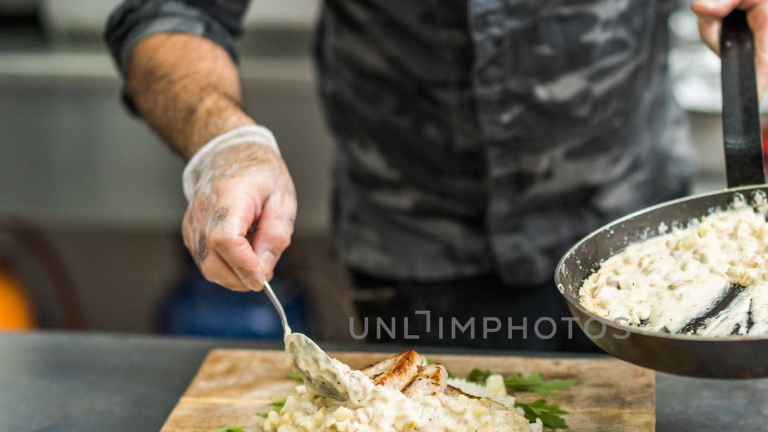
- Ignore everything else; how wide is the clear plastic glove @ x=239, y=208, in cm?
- 8.1 cm
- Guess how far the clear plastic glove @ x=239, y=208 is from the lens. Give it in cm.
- 103.2 cm
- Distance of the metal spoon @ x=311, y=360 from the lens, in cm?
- 99.0 cm
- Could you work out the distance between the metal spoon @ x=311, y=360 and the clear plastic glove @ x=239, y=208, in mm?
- 132 mm
